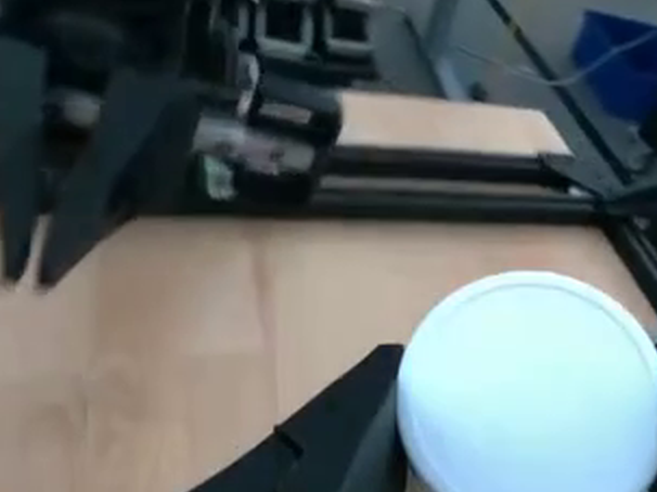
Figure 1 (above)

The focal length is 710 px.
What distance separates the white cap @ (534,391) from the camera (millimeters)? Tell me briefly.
The camera is 82 mm from the white cap @ (534,391).
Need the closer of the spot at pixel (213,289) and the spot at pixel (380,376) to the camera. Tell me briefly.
Going with the spot at pixel (380,376).
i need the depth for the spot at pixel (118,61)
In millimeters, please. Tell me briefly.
Its depth is about 259 mm.
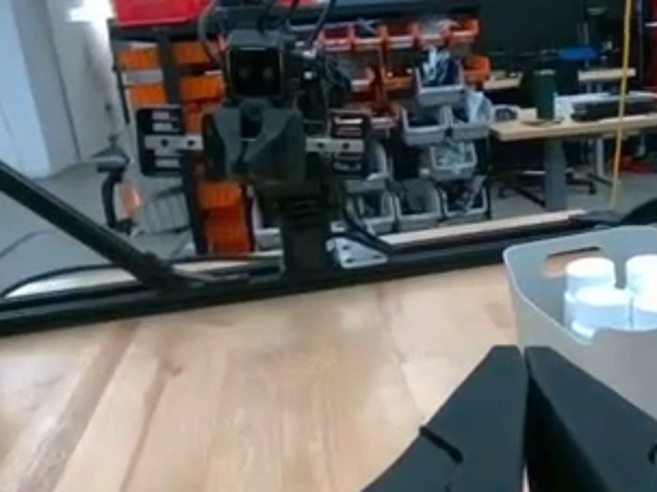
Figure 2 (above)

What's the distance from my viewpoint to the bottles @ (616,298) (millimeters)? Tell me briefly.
Close to 457 mm.
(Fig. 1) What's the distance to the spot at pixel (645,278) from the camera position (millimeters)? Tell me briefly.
Maybe 549 mm.
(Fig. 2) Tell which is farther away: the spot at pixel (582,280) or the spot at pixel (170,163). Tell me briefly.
It's the spot at pixel (170,163).
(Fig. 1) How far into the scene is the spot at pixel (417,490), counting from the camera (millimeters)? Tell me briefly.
Depth: 85 mm.
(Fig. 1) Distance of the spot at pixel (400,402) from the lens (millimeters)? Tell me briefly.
87 mm from the camera.
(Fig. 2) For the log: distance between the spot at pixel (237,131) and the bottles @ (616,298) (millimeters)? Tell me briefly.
It comes to 317 mm.
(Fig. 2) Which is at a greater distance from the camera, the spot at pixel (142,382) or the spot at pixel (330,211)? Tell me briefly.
Looks like the spot at pixel (330,211).
